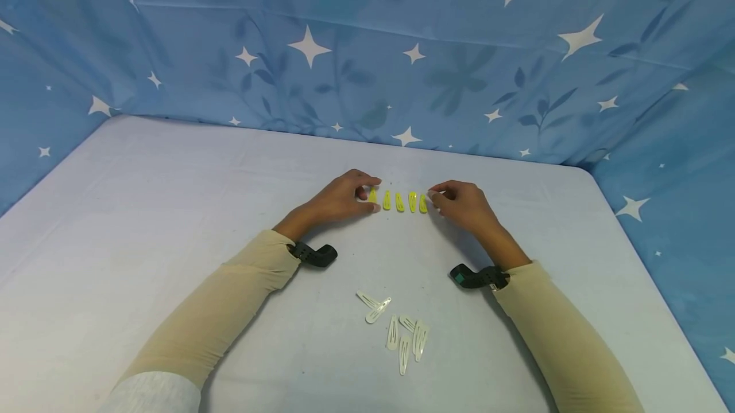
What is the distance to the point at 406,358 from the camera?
13.13 inches

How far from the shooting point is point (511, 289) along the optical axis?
0.334m

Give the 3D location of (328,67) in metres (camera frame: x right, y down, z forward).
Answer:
(-0.055, -0.247, 0.430)

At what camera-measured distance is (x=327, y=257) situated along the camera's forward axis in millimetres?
385

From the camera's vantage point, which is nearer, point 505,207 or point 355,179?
point 355,179

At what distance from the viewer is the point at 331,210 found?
38.5 centimetres

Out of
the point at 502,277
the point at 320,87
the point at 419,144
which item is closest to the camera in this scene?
the point at 502,277

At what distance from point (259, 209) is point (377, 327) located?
27.0 centimetres

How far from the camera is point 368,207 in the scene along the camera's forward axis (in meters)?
0.439

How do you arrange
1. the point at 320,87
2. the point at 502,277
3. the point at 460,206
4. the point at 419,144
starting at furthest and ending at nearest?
1. the point at 419,144
2. the point at 320,87
3. the point at 460,206
4. the point at 502,277

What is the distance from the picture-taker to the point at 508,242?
36.0 cm

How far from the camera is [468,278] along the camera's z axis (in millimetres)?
374

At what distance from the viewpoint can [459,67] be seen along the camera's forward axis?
41.2 centimetres

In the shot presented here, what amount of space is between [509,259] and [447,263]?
91mm

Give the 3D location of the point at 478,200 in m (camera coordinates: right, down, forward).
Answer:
(0.173, -0.010, 0.403)

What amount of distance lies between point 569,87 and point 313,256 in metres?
0.503

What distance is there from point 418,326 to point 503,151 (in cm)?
42.8

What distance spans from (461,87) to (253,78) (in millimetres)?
354

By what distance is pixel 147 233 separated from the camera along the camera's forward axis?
39.0 cm

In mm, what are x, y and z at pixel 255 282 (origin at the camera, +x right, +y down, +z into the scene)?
(-128, 101, 323)

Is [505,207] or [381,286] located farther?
[505,207]

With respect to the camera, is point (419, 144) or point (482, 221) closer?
point (482, 221)

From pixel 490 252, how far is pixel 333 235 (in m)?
0.229
